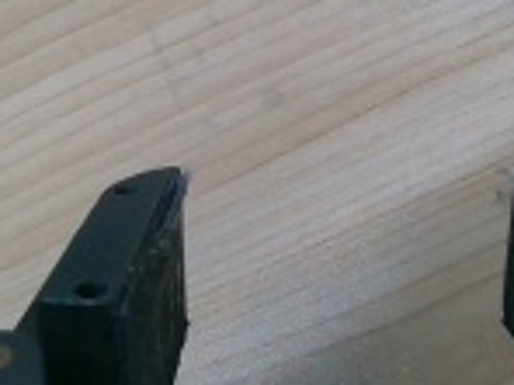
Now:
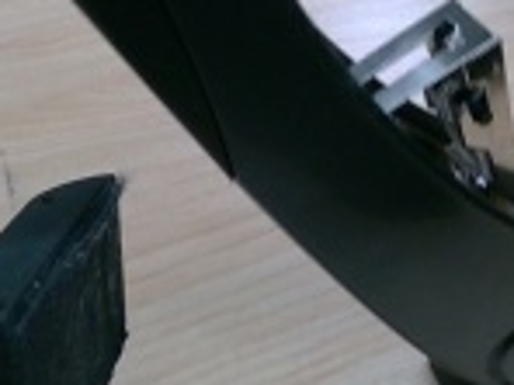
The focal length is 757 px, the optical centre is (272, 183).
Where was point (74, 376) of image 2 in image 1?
on the gripper
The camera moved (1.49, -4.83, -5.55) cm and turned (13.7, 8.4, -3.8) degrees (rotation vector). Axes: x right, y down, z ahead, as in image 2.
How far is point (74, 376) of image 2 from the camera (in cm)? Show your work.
Match in image 1: it moves with the camera, so can't triangulate
Estimated depth ≈ 8.4 cm
